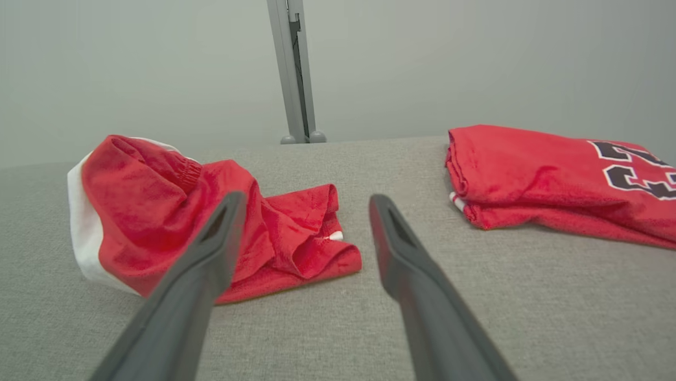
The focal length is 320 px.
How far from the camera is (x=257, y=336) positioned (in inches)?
8.09

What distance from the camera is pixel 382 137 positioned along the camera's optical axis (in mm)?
734

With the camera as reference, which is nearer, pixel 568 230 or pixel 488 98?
pixel 568 230

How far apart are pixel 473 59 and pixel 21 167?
33.22 inches

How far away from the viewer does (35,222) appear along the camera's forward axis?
0.318 m

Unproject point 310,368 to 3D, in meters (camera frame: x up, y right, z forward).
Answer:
(-0.108, -0.017, 0.190)

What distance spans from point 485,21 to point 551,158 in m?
0.394

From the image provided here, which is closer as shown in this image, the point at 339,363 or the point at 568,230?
the point at 339,363

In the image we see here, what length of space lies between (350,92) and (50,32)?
26.16 inches

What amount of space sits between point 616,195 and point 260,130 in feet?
2.050

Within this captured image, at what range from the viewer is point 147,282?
0.600 ft

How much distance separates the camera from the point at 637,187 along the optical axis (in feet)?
0.931

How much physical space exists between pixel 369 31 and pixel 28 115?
878 millimetres

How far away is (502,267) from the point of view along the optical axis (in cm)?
24.3

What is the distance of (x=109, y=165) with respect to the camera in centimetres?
18.6

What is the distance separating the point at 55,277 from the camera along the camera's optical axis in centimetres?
25.1

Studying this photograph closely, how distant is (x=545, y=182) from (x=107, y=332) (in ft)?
1.197

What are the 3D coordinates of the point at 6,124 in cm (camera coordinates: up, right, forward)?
(17.8, -89.2, 74.2)

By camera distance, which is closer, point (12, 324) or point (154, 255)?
point (154, 255)

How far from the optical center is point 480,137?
36.1 cm

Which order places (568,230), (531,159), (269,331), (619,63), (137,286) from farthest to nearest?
(619,63)
(531,159)
(568,230)
(269,331)
(137,286)

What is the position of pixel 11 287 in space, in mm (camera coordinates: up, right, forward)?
(-86, -288, 245)

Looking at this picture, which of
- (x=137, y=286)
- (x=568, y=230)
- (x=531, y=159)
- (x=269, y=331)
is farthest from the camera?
(x=531, y=159)
